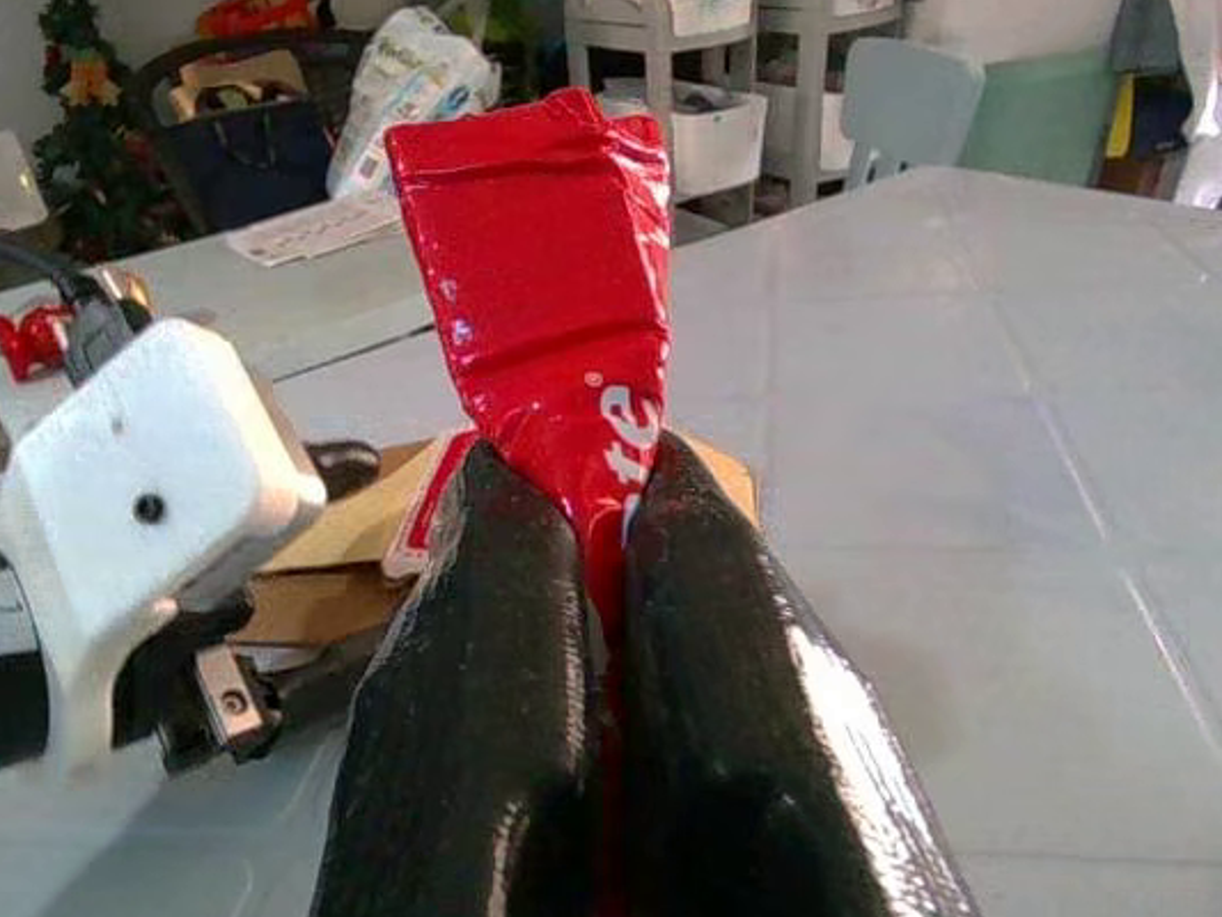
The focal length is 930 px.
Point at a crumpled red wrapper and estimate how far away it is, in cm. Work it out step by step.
Pixel: (537, 257)
Edge pixels: (457, 390), (669, 343)
Size in pixels = sqrt((669 - 457)**2 + (390 - 343)**2) = 217 px
Physical size ~ 2.1 cm
Depth = focal length * physical size / size in pixels = 930 * 2.1 / 217 = 9.0 cm
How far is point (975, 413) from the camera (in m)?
0.377
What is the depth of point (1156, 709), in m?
0.238
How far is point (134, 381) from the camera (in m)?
0.175
